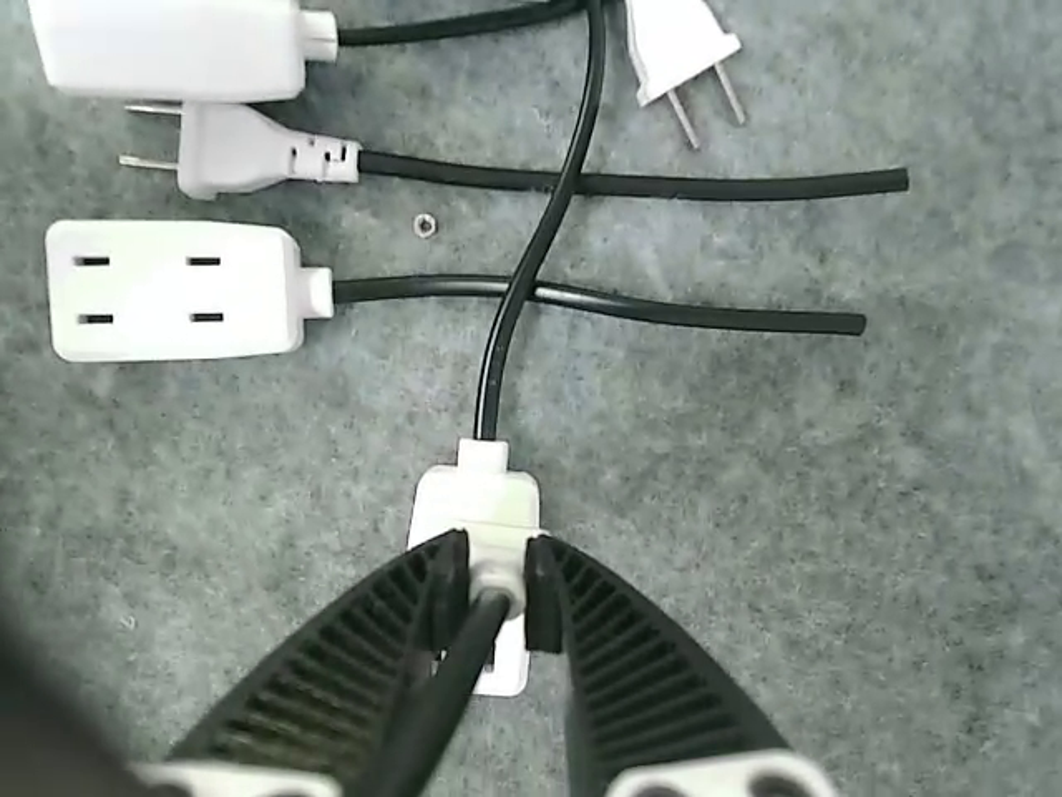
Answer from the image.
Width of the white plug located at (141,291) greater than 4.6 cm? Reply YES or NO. NO
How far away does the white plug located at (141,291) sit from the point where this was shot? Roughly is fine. 16 cm
